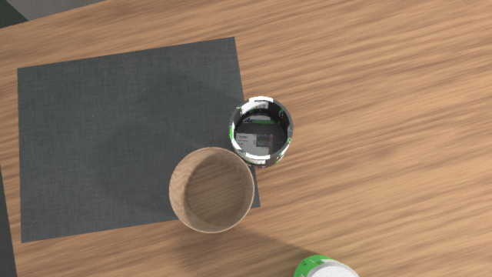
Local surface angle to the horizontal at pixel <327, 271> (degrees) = 0
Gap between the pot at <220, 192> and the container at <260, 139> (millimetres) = 4
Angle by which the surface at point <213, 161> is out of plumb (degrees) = 14
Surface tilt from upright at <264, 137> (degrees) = 90
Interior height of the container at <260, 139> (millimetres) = 78
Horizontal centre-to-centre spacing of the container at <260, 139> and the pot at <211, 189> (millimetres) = 103
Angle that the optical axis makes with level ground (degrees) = 78
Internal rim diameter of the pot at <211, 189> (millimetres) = 109
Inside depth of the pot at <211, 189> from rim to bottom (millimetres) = 70
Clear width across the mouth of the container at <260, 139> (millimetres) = 77
